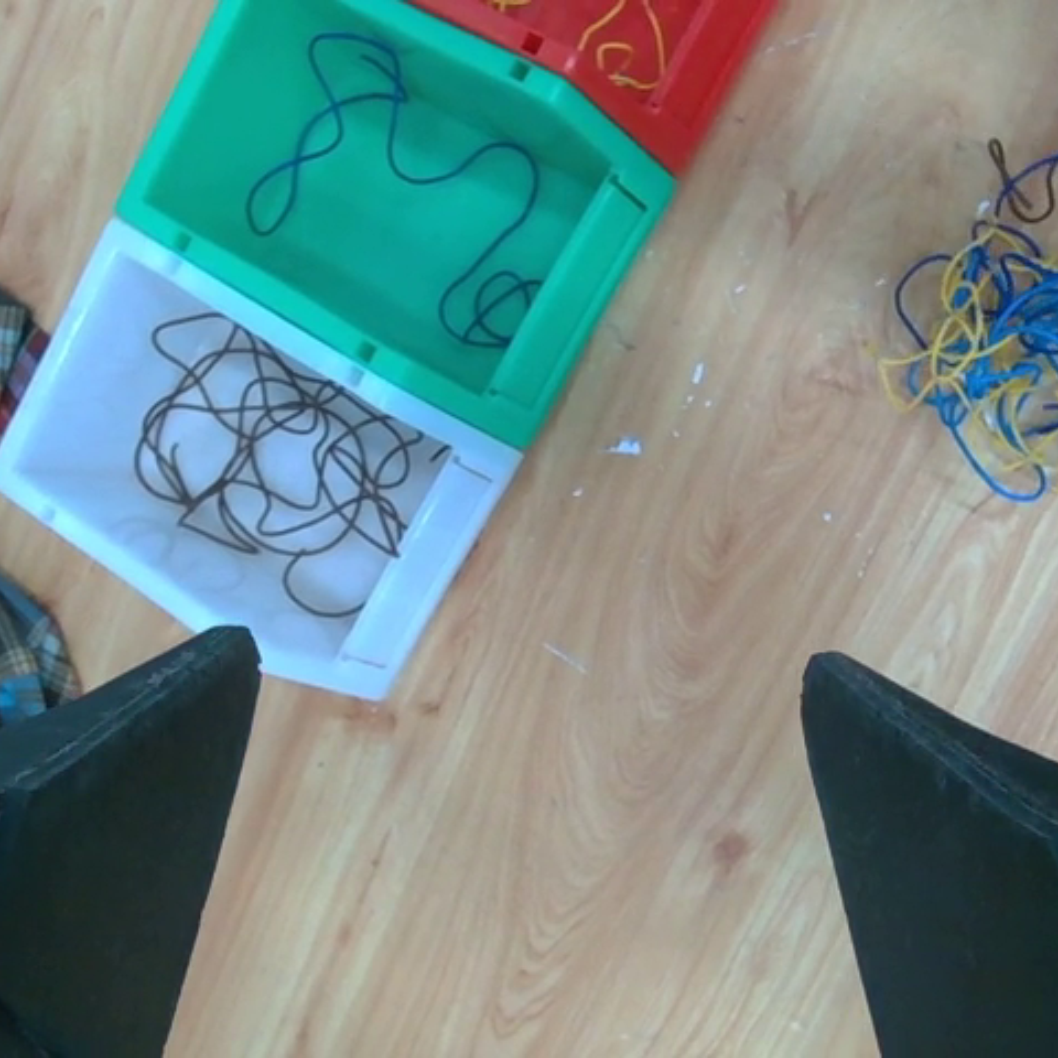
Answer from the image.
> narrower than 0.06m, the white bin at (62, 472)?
no
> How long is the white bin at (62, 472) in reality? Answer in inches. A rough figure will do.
7
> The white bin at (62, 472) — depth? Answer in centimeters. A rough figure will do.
40
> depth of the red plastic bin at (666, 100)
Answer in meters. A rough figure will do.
0.35
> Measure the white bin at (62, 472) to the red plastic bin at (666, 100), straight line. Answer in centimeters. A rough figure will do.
29
